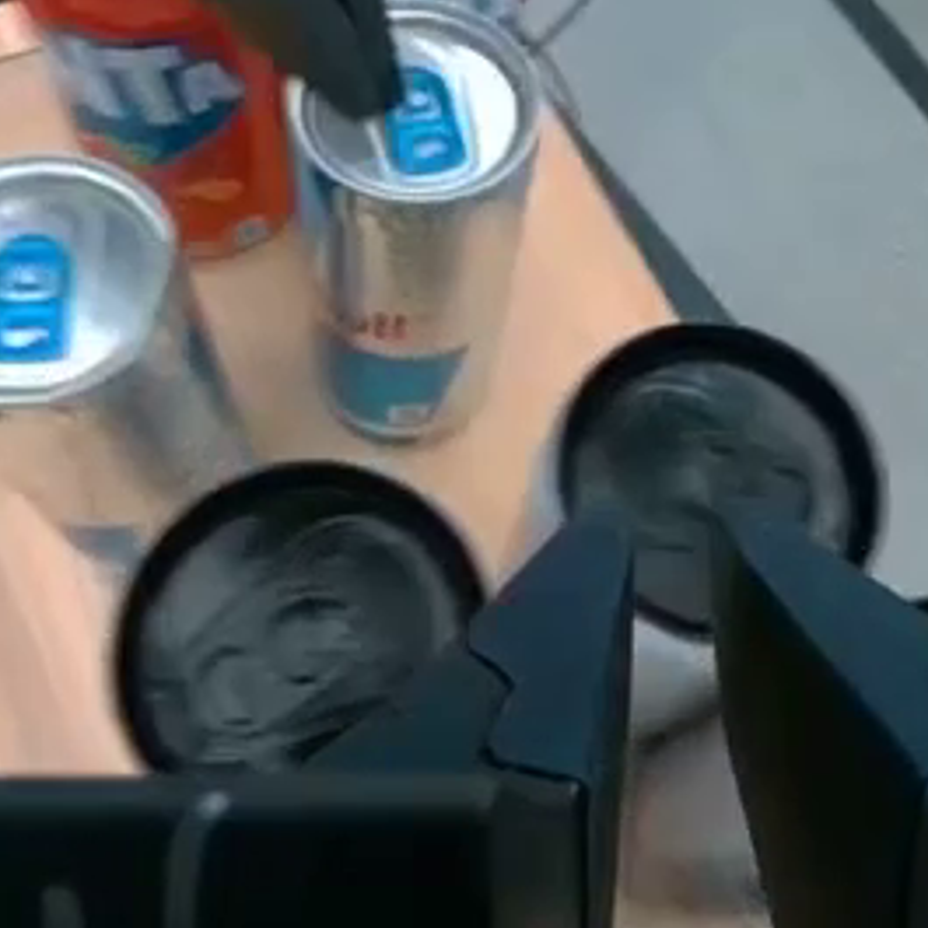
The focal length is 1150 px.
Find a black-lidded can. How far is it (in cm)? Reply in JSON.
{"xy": [306, 590], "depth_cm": 16.7}
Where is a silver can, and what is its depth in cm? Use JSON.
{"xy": [414, 176], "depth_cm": 22.7}
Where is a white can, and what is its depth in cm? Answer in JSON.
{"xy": [709, 421], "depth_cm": 18.9}
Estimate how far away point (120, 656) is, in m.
0.160
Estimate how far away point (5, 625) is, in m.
0.439
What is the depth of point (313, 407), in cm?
34.1
